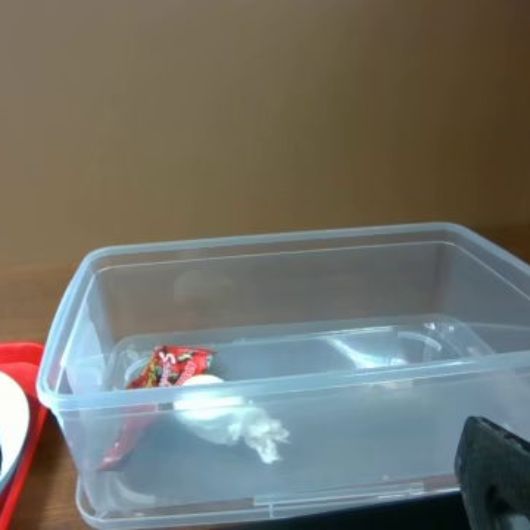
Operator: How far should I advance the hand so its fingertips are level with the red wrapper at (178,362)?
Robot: 248 mm
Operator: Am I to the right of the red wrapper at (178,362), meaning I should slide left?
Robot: yes
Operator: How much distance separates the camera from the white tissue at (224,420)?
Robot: 242 mm
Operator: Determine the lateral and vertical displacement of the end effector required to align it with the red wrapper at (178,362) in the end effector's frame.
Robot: left by 42 mm, then down by 164 mm
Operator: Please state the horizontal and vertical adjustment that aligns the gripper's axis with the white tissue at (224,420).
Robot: left by 3 mm, then down by 102 mm
